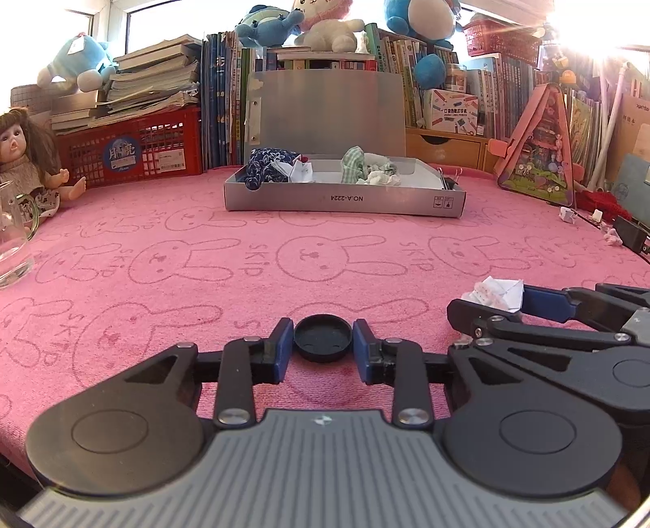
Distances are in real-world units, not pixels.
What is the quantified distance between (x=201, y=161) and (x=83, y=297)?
430 millimetres

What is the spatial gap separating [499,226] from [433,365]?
31.6 cm

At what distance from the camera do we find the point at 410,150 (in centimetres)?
59.4

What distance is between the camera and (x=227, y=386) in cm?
7.2

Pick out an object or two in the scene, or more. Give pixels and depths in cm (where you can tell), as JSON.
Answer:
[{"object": "glass", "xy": [14, 240]}, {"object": "wad", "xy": [498, 289], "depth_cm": 16.9}, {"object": "open grey box", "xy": [345, 199], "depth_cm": 34.3}, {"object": "black cap", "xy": [322, 338], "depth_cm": 15.8}]

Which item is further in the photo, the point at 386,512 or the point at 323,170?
the point at 323,170

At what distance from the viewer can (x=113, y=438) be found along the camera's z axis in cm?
4.3

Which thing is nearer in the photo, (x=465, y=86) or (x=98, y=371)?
(x=98, y=371)

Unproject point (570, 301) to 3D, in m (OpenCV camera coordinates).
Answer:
(0.143, 0.026, 0.133)

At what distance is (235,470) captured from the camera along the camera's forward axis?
0.044 metres

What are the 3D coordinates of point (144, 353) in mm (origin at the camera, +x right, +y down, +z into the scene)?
(-105, 57, 148)

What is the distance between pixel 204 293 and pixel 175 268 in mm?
50

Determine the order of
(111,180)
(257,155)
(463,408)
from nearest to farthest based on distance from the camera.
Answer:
(463,408) < (257,155) < (111,180)

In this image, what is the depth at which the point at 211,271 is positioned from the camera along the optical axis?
0.751 ft

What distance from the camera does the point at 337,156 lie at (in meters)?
0.533

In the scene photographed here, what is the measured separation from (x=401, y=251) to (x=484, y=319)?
5.37 inches

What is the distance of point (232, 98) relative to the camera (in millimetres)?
519

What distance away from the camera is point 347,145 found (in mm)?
560
